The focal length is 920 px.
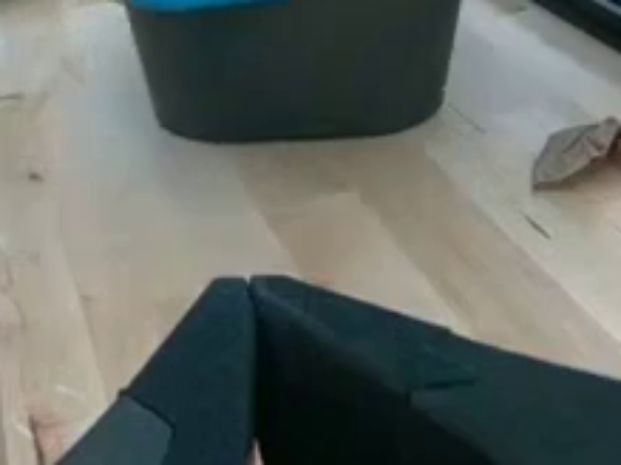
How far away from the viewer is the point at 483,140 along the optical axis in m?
0.46

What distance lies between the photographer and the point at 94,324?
357mm

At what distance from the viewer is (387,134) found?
46.6 cm

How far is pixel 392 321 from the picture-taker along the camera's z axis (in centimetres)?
8.6

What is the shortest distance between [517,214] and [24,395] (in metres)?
0.22

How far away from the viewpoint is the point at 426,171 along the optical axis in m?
0.44

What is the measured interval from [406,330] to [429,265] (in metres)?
0.30

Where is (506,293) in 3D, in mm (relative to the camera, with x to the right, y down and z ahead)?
(72, 22, 368)

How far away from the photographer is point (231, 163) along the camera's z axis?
1.473 feet

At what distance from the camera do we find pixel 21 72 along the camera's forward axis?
1.775 feet

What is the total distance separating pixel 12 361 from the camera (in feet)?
1.11

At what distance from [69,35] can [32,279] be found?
253 millimetres

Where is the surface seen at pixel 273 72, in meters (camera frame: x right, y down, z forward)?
(-0.019, -0.076, 0.434)

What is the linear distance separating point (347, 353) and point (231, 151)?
1.264ft

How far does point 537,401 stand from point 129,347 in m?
0.30

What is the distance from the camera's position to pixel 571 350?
1.130 ft

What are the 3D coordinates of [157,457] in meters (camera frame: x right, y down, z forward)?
(-0.011, 0.016, 0.066)
